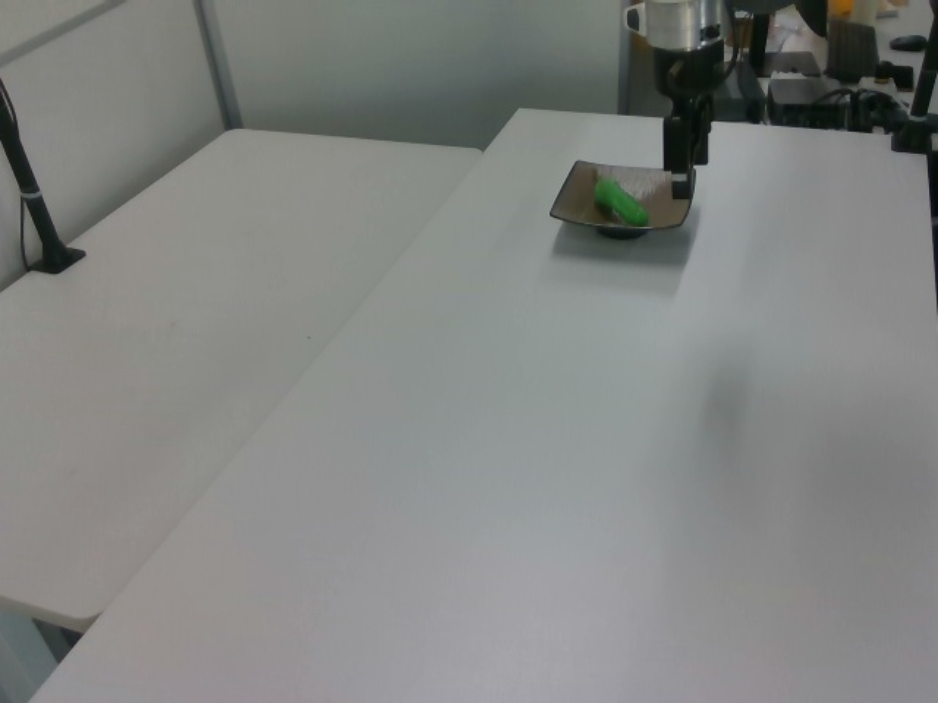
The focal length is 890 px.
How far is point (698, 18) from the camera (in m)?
0.919
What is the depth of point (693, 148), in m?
1.001
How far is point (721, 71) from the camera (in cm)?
97.6
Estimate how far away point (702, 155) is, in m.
1.093
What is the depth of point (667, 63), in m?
0.964
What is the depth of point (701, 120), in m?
0.998
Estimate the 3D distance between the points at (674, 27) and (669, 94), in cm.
7.7
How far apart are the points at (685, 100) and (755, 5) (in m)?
0.164
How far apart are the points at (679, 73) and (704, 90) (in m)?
0.033
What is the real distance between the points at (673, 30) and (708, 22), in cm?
3.6
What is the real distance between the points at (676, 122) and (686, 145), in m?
0.028
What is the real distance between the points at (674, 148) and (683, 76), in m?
0.076
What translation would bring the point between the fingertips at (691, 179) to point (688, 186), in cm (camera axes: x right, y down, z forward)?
-1.5, 1.7, -4.7
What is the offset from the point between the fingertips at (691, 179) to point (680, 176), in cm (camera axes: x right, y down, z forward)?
-2.4, 0.7, -5.1
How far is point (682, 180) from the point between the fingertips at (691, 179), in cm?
6.2
